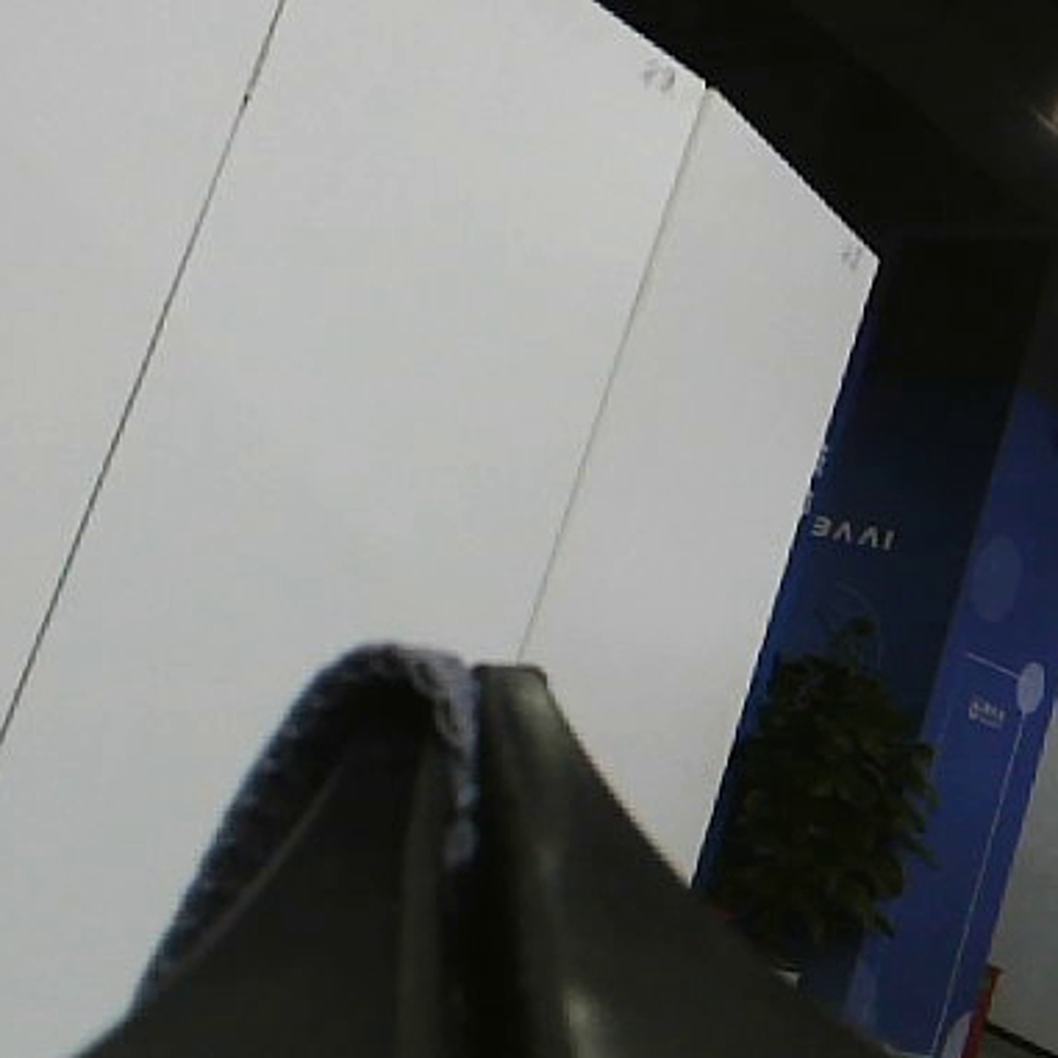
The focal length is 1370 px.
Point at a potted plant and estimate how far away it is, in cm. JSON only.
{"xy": [831, 784], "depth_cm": 555.3}
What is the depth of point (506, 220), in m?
1.12
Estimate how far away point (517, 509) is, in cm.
116.1
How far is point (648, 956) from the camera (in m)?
0.07
